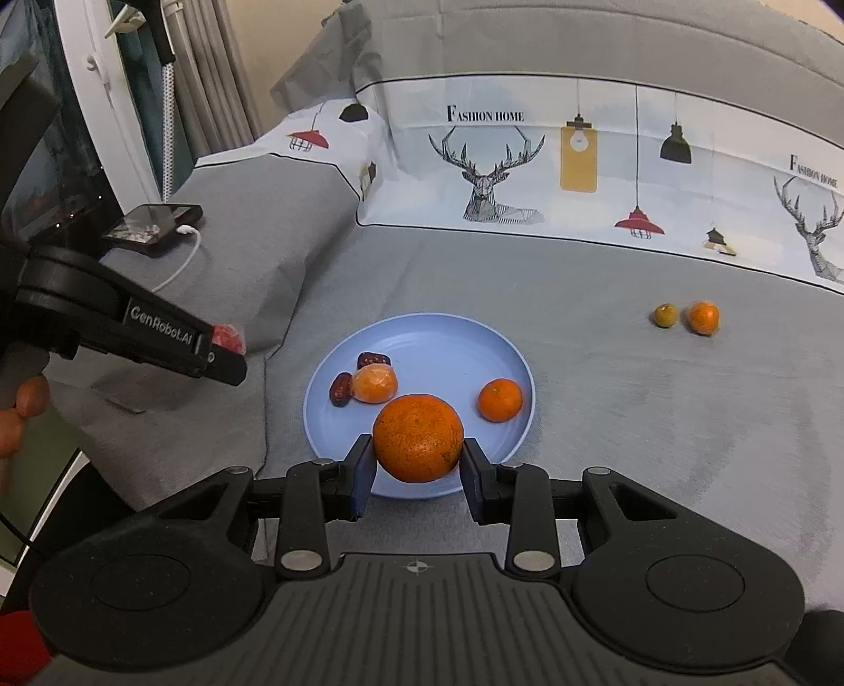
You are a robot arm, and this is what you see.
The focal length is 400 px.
Does the small orange fruit seen at (x=373, y=384) measure less than 2 cm from side to side? Reply YES or NO.
=> NO
So how far away from us is the yellow fruit seen at (x=666, y=315) in this picture? Reply in plain English.
=> Approximately 36.5 cm.
depth from camera for the small orange fruit seen at (x=373, y=384)
Reply in plain English.
=> Looks like 33.7 cm.
